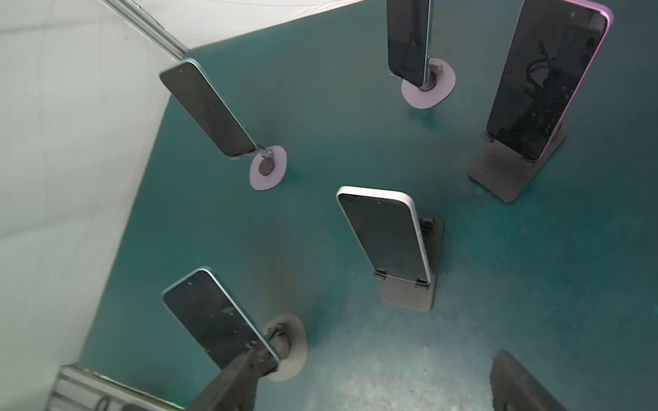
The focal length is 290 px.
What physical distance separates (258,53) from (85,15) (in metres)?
0.360

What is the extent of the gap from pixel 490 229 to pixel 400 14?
0.277 meters

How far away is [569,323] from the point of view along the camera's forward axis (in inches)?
10.70

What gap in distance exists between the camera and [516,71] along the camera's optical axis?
0.261 m

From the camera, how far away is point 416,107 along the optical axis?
17.41 inches

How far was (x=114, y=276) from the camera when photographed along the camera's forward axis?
27.21 inches

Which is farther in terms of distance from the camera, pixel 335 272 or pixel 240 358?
pixel 335 272

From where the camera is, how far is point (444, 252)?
359 millimetres

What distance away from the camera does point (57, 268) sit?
2.207ft

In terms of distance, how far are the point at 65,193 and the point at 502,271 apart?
0.821 m

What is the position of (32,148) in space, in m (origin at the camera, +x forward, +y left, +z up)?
(0.642, 0.546, 0.101)

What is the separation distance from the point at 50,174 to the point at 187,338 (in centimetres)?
42.4

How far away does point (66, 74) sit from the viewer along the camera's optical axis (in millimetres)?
682

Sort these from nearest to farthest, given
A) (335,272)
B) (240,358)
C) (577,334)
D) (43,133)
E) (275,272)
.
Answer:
(240,358)
(577,334)
(335,272)
(275,272)
(43,133)

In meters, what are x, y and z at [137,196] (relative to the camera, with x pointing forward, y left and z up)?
(0.743, 0.426, 0.019)

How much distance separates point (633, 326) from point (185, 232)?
691 millimetres

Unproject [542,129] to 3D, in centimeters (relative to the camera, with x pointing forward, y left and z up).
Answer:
(26.6, -21.8, 7.3)

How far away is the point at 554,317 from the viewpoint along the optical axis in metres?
0.280

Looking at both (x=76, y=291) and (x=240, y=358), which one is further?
(x=76, y=291)

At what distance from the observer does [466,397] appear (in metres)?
0.304

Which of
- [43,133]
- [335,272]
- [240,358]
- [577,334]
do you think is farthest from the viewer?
[43,133]

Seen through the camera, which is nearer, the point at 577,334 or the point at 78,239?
the point at 577,334

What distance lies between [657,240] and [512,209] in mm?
140
